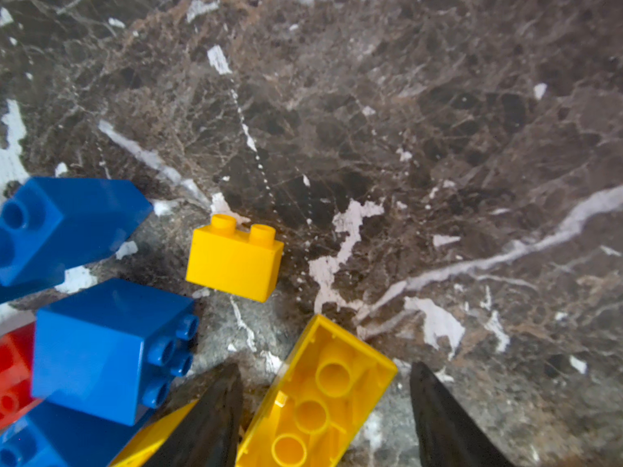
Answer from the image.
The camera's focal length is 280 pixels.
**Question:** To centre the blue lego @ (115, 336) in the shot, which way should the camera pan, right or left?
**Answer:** Left

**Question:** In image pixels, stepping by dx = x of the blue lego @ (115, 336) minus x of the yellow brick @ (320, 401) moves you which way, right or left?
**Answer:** Left

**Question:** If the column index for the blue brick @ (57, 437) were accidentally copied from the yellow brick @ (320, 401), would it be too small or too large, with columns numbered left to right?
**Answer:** Too large

